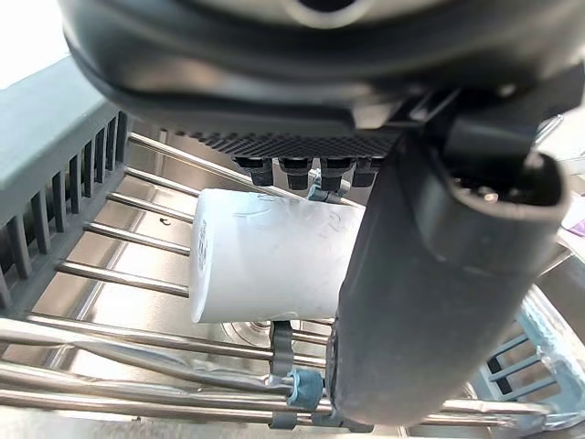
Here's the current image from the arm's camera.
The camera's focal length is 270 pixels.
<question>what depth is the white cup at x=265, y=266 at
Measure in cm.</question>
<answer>Roughly 13 centimetres.</answer>
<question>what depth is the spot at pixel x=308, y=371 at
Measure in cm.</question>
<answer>Roughly 12 centimetres.</answer>
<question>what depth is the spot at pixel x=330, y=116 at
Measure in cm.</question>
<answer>Roughly 5 centimetres.</answer>
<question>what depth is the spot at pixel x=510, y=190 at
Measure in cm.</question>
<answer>Roughly 5 centimetres.</answer>
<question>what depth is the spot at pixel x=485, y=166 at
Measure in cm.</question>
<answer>Roughly 5 centimetres.</answer>
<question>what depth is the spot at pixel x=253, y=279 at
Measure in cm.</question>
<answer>Roughly 13 centimetres.</answer>
